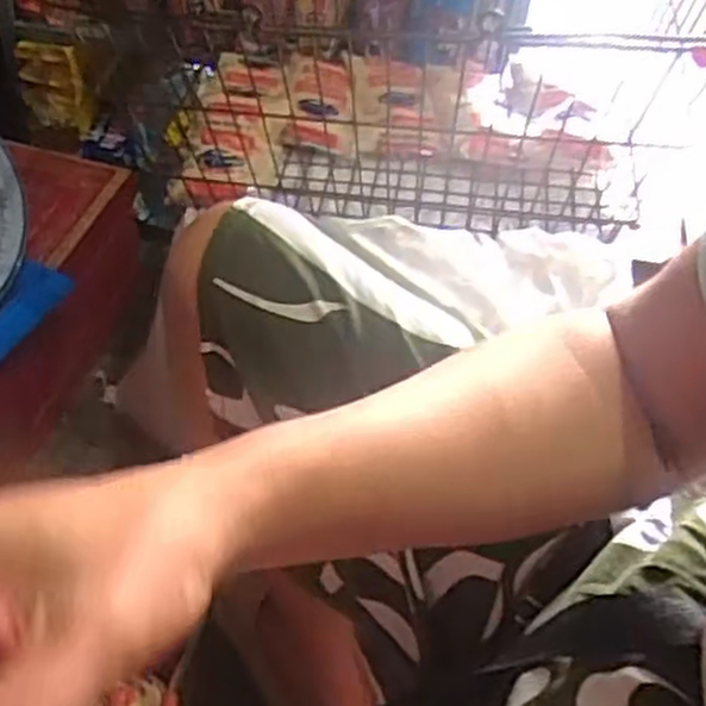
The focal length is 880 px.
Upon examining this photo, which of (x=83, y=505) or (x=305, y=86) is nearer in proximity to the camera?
(x=83, y=505)

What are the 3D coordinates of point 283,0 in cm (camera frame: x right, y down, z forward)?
(-7.2, -37.2, 88.4)

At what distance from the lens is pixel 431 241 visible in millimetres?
658

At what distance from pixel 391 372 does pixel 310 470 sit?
0.725ft

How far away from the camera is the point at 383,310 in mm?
479

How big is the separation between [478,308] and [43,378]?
54.9 centimetres

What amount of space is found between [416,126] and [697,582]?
0.484 metres

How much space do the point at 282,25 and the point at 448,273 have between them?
398mm

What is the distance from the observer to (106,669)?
20.1cm

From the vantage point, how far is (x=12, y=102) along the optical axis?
3.231 feet

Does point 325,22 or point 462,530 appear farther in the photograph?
point 325,22

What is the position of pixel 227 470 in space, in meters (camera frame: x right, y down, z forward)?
(-0.037, 0.033, 0.262)

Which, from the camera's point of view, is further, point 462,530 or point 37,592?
point 462,530

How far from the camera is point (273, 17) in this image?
899 millimetres

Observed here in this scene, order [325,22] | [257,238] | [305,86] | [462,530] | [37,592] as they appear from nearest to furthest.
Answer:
[37,592]
[462,530]
[257,238]
[305,86]
[325,22]

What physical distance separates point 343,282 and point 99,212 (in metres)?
0.533

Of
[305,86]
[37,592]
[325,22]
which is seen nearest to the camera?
[37,592]

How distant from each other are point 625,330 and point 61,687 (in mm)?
233

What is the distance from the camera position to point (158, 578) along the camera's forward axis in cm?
22.0

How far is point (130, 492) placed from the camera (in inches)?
9.48

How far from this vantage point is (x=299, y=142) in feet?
2.547

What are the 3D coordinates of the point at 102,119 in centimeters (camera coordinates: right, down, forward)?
(-30.7, -28.5, 102.7)

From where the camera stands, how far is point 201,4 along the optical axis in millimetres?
851
